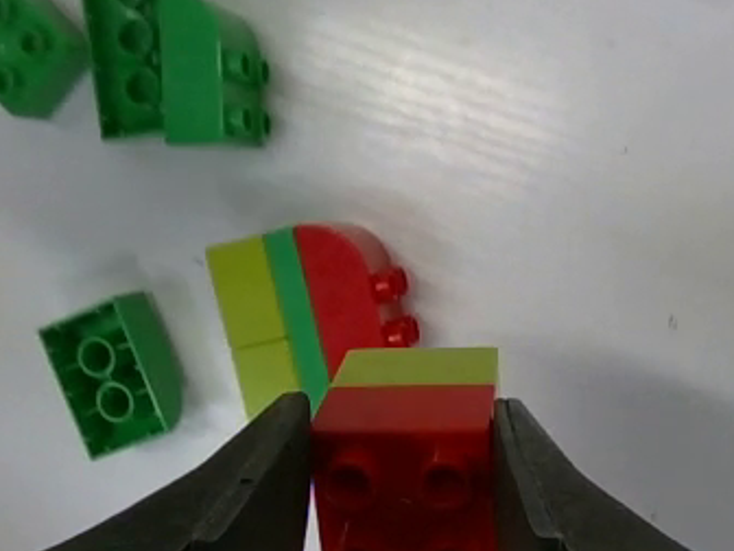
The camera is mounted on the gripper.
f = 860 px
Q1. Give the depth of point (693, 210) relative to the camera.
A1. Point (693, 210) sits about 252 mm away.

Q2. Please give distance of point (671, 528) from point (405, 407).
A2. Roughly 155 mm.

Q3. Estimate the distance between the camera and point (376, 143).
A3. Its depth is about 276 mm.

Q4. how far between point (376, 143) and point (267, 324)
A4. About 68 mm.

Q5. How far away does point (405, 407) sit from the point where this was shot?
A5. It's roughly 150 mm from the lens.

